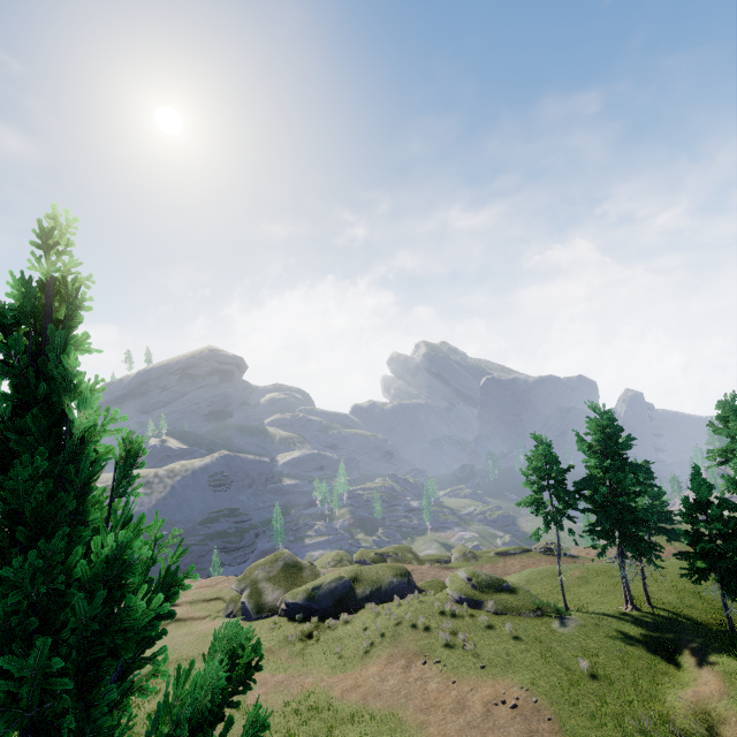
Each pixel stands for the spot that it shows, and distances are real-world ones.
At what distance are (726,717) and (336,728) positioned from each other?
675 inches

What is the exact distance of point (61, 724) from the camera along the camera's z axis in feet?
7.00

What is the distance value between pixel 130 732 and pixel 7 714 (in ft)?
92.6

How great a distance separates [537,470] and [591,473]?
350 cm

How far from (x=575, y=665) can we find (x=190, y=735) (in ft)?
83.1

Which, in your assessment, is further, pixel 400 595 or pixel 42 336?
pixel 400 595

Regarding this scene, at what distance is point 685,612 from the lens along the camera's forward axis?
23906 millimetres

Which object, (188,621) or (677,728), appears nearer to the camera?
(677,728)

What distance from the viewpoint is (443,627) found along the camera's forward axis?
24891 millimetres

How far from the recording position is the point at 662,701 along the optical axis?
670 inches

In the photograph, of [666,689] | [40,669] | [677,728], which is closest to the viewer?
[40,669]

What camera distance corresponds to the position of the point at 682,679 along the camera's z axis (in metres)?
18.0

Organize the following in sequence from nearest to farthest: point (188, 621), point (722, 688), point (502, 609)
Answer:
point (722, 688), point (502, 609), point (188, 621)

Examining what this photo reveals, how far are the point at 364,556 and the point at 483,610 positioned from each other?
36.3m

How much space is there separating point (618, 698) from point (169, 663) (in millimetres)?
32337

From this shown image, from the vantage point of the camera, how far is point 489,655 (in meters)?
21.6

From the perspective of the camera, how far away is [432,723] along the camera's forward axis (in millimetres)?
17844

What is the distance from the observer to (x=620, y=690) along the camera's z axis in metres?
18.0

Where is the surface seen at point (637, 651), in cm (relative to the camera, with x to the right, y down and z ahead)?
(1490, 1567, 2042)

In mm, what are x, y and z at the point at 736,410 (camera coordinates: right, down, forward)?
(27847, 3181, 27891)

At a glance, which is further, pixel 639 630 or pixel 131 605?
pixel 639 630

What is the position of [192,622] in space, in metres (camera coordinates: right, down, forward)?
(-18.63, 26.94, 39.09)

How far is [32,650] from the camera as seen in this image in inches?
80.4
